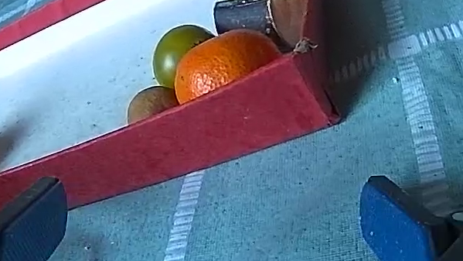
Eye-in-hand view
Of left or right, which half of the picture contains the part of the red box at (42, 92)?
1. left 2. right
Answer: 1.
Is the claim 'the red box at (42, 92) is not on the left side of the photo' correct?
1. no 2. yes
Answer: 1.
